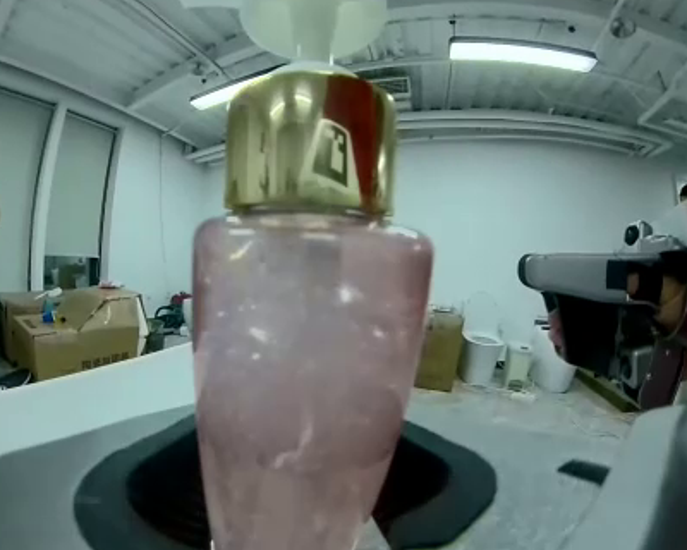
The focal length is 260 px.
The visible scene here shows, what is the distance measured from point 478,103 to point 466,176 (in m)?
0.915

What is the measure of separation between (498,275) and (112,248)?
4551mm

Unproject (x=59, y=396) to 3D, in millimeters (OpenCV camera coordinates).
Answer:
(-775, 357, 417)

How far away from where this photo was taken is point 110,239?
2.324 metres

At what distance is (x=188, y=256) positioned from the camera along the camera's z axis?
356.7cm

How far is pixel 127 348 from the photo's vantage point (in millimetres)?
1403

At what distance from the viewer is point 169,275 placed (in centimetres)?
323.7

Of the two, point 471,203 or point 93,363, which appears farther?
point 471,203

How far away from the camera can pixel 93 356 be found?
1.139 m

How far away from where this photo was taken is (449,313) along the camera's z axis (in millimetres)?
2242

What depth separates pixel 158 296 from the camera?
10.097ft

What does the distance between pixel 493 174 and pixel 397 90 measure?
1.440 meters

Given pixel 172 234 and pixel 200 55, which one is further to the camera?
pixel 172 234

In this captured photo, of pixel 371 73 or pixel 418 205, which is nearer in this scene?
pixel 371 73

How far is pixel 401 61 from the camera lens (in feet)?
6.621

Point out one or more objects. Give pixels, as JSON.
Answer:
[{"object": "pink bottle", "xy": [303, 406]}]

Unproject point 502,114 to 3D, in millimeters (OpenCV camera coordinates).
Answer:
(1733, -1639, 2394)

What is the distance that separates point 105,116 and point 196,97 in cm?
131.8
